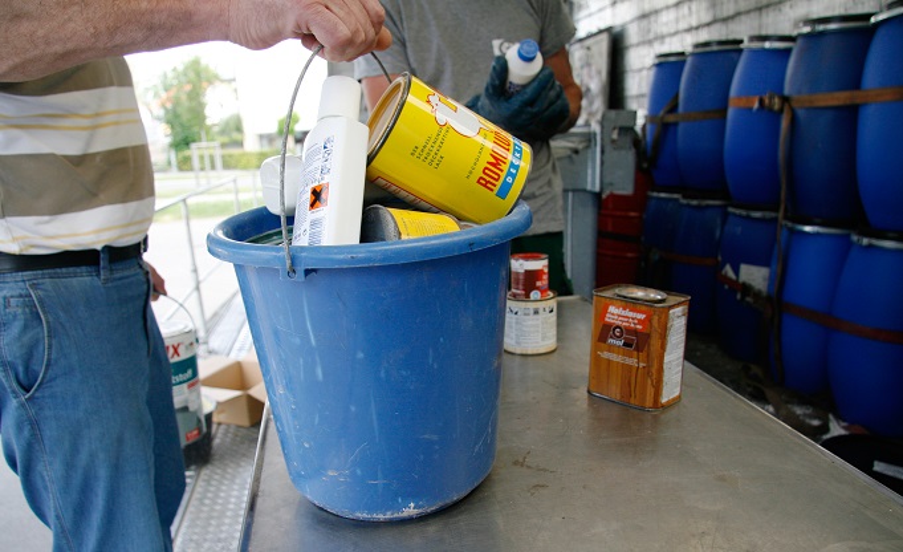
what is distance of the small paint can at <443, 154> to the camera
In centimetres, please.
It's 78.2 cm away.
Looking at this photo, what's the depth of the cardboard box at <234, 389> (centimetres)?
About 248.1 cm.
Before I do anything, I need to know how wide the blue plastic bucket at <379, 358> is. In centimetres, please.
Best guess: 32.3 cm.
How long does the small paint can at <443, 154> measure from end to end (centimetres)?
around 17.4 cm
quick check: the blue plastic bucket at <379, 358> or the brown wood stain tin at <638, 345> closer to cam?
Should be the blue plastic bucket.
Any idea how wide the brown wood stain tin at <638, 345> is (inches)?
Maybe 4.6 in.
